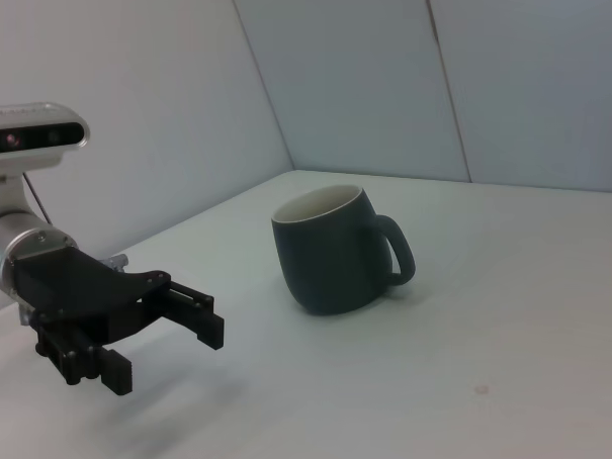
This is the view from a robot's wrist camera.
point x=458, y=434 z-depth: 34.2 cm
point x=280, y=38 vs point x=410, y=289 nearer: point x=410, y=289
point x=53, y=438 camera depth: 47.5 cm
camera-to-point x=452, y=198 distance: 67.6 cm
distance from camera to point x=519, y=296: 45.1 cm
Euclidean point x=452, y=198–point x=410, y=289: 19.9 cm
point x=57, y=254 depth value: 43.1 cm
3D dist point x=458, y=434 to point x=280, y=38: 67.3 cm
